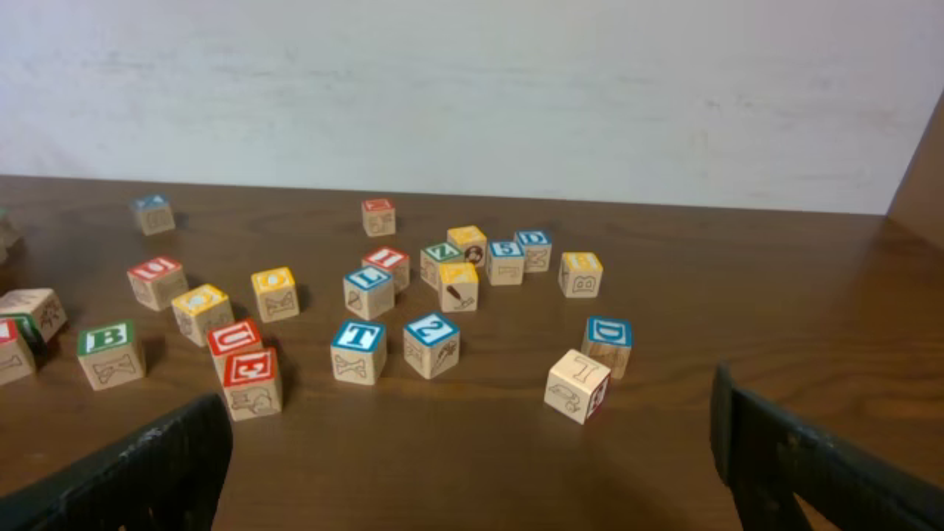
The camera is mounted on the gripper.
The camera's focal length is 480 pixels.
### My fingers vs the yellow cube at 273,282: how far apart, left to right? Answer in mm. Number only. Positive means right.
-155

### how much further forward from the jaw tips to the yellow cube at 273,282
Answer in mm. Number only.
265

### With respect to the TCP, which is closer, the pale block at 578,376 or the green-edged block at 109,337?
pale block

